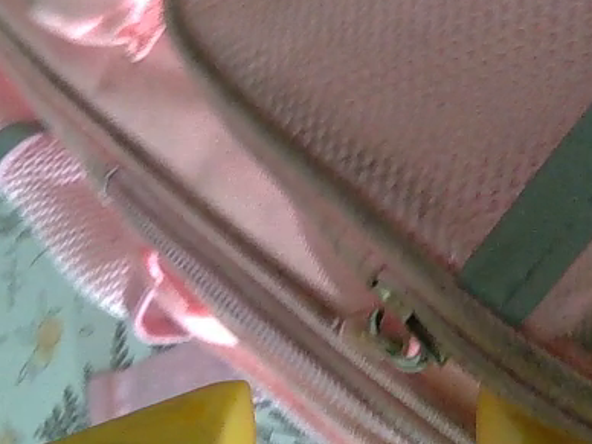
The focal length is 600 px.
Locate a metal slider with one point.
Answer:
(398, 334)

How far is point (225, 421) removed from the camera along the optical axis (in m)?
0.080

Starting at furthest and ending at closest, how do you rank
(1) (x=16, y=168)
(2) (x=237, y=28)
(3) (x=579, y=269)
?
(1) (x=16, y=168) > (2) (x=237, y=28) > (3) (x=579, y=269)

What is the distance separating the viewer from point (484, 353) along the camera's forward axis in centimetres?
7.3

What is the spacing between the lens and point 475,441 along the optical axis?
9.5cm

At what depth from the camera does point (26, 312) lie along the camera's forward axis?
0.259m

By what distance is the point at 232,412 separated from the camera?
84 millimetres

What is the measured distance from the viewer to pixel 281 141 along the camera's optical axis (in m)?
0.090

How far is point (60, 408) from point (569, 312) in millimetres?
217

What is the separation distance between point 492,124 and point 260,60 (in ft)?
0.128

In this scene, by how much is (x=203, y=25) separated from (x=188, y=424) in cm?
6.4

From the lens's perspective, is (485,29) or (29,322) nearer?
(485,29)

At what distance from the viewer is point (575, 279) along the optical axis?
70 mm

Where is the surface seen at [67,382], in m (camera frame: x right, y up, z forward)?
(-0.086, -0.061, 0.240)

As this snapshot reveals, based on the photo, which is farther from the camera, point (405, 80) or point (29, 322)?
point (29, 322)

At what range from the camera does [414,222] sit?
79 mm

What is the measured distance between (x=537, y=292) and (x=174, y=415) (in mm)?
50

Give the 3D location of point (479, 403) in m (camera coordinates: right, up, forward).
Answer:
(0.028, -0.027, 0.089)
